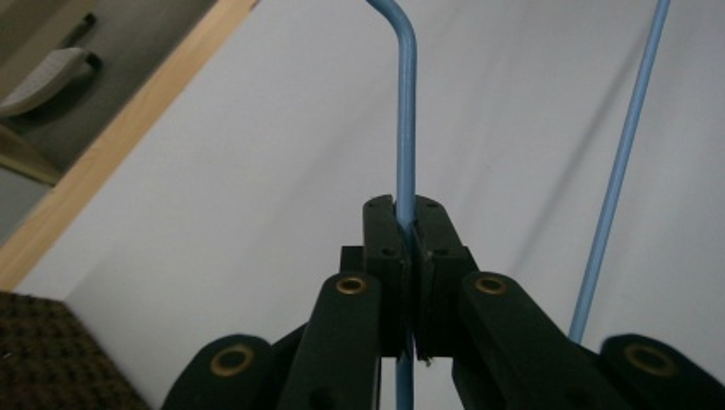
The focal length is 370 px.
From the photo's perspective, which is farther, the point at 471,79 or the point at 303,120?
the point at 303,120

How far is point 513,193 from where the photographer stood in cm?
25.1

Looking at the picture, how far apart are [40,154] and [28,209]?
0.315 metres

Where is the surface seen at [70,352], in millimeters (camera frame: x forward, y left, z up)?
(261, 207, -105)

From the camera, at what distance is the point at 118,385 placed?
0.260 meters

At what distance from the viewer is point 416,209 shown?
9.9 centimetres

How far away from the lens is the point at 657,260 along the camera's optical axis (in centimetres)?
21.3

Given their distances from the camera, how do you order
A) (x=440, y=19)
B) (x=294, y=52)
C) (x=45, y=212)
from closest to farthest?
(x=440, y=19)
(x=294, y=52)
(x=45, y=212)

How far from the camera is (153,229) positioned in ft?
1.079

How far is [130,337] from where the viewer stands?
0.291 meters

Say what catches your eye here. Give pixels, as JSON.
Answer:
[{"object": "blue wire", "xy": [407, 128]}]

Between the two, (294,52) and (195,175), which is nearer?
(195,175)

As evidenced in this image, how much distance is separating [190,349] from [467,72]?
0.303m

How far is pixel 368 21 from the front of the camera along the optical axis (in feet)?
1.164

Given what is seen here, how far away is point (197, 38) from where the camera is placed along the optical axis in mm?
452

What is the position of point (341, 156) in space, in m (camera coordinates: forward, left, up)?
(0.303, 0.018, 0.040)

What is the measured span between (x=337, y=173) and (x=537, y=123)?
0.502ft

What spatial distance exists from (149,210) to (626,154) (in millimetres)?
382
